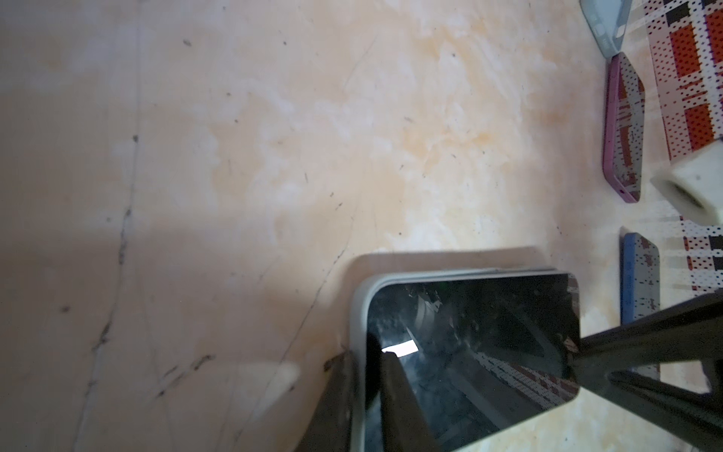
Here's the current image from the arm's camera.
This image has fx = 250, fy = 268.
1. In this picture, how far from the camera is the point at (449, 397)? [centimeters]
10.7 centimeters
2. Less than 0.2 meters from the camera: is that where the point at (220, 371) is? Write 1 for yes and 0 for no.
1
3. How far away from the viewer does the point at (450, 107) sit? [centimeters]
14.5 centimeters
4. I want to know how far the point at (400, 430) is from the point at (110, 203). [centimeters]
9.6 centimeters
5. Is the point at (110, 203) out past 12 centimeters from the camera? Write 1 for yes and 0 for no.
0
